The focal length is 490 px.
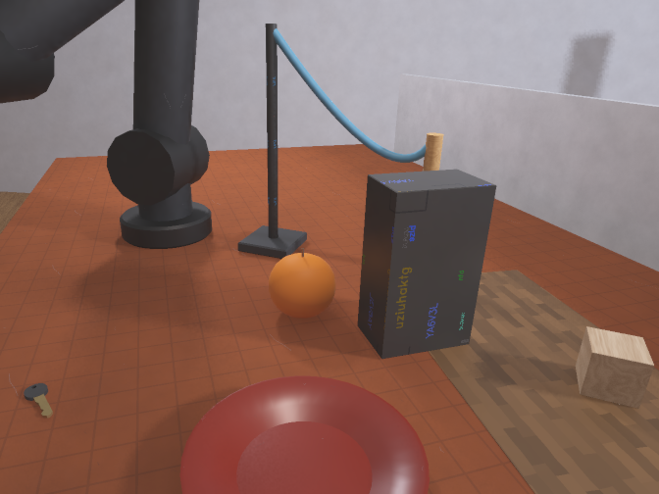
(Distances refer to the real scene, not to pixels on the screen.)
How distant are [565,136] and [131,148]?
2.529ft

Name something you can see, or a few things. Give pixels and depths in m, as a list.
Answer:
- key (39,398): 0.401 m
- box (422,259): 0.450 m
- block (613,367): 0.428 m

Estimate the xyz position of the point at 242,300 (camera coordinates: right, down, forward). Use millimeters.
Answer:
(-105, 64, 579)

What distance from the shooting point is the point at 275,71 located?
2.082 ft

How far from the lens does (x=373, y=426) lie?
0.381m

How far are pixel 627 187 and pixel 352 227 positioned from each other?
17.97 inches

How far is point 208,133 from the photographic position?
2792 mm

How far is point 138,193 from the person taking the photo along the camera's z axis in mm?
689

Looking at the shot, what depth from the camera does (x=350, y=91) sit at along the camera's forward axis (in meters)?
2.639

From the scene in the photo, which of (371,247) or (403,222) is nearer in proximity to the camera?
(403,222)

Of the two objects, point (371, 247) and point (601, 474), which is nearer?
point (601, 474)

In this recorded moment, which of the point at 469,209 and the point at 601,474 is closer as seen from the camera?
the point at 601,474

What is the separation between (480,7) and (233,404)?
256.6 cm

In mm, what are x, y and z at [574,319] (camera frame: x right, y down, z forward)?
(278, 82, 571)

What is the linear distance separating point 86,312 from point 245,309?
18.0 centimetres

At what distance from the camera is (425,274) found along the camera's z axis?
1.504ft

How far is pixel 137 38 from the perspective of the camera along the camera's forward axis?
0.629m

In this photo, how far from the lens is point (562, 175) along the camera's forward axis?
0.953 meters
